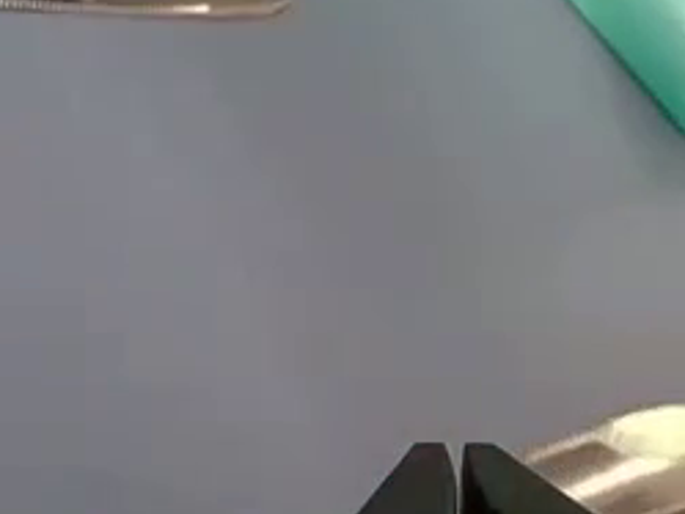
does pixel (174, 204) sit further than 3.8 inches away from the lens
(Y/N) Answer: Y.
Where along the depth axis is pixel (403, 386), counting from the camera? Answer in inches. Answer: Maybe 5.7 inches.
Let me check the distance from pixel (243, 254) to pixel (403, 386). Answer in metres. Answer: approx 0.036 metres
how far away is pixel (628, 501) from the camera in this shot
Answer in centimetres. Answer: The camera is 13.8 centimetres from pixel (628, 501).
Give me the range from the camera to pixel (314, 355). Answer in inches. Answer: The depth is 5.8 inches.
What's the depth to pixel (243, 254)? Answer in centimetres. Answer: I'd estimate 15.6 centimetres.
